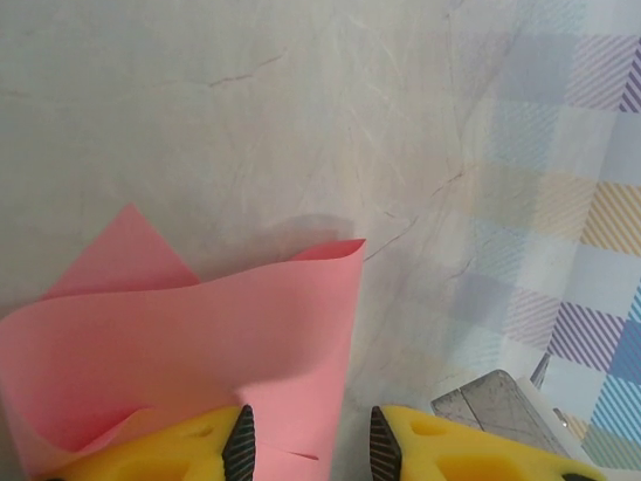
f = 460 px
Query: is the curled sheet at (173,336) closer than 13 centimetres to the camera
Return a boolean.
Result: True
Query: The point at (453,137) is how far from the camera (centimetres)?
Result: Somewhere near 15.4 centimetres.
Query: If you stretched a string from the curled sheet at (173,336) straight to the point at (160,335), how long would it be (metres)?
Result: About 0.003 metres, straight-line.
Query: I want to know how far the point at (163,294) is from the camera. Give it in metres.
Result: Estimated at 0.072 metres.
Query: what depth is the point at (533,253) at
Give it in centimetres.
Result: Estimated at 34.0 centimetres.
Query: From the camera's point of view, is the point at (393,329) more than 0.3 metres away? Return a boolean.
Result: False
